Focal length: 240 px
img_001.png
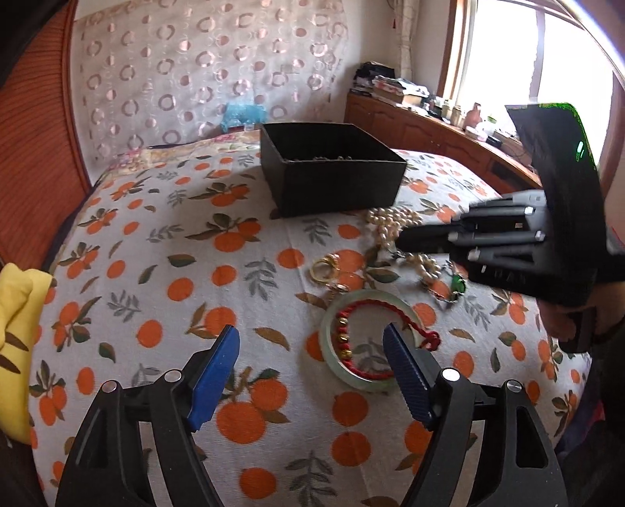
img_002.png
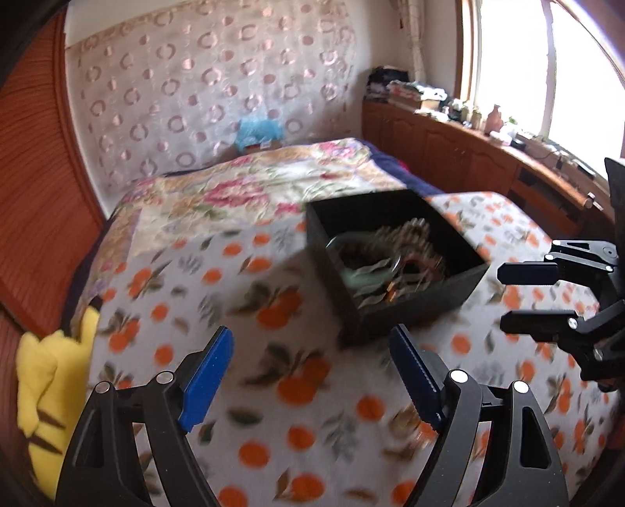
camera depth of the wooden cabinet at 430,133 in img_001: 127.4 cm
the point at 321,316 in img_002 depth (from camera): 20.1 cm
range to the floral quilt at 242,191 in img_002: 96.0 cm
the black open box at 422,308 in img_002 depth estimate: 16.5 cm
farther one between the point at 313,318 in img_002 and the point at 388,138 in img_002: the point at 388,138 in img_002
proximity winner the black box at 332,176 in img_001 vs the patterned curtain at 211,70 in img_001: the black box
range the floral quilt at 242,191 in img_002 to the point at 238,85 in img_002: 120.4 cm
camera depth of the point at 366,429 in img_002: 13.5 cm
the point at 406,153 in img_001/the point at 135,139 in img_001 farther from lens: the point at 135,139 in img_001
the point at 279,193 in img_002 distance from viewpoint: 92.7 cm
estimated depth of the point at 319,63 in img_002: 144.4 cm
